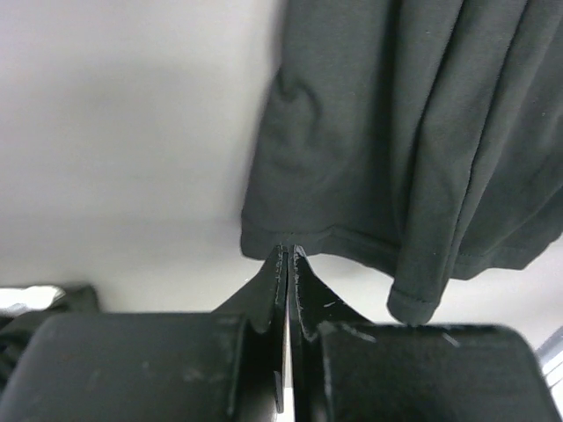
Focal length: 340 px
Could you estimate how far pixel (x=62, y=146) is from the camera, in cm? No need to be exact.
about 15cm
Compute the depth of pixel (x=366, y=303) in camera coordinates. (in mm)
about 249mm
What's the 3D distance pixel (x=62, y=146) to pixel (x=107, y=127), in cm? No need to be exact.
about 2cm
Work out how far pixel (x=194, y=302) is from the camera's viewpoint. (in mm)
about 222mm
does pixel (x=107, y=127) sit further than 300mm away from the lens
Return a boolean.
false
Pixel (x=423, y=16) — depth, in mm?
about 114mm
